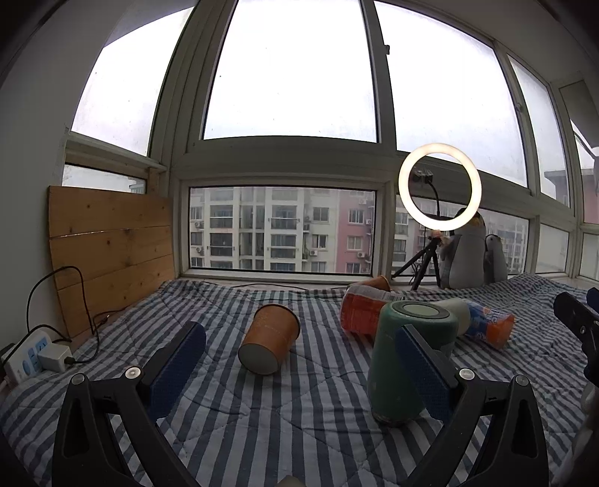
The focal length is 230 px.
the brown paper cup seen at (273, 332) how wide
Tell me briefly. Maybe 59 millimetres.
